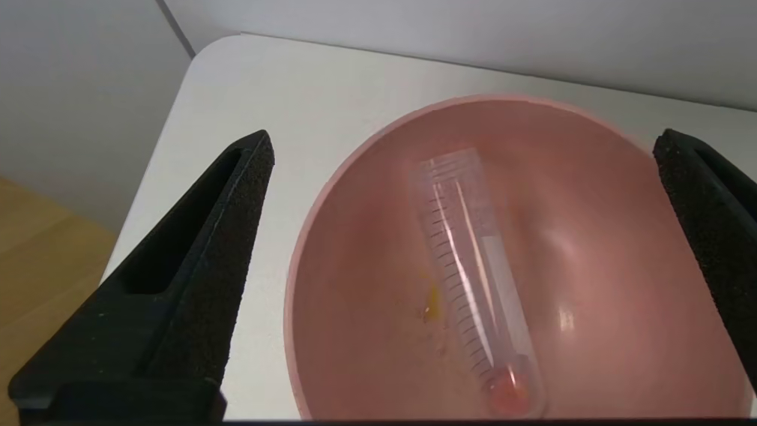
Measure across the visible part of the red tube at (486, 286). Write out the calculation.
Physical span ≈ 3.2 cm
Opposite edges: (445, 298), (513, 279)
Span in the image = √((513 - 445)² + (298 - 279)²) = 71 px
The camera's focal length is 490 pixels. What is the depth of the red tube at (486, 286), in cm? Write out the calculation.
Distance = focal length × physical span / span in the image = 490 × 3.2 / 71 = 22.1 cm
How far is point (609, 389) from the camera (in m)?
0.190
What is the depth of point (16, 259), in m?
0.953
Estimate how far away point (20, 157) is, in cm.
55.6
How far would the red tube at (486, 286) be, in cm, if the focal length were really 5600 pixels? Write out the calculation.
Distance = focal length × physical span / span in the image = 5600 × 3.2 / 71 = 252.4 cm
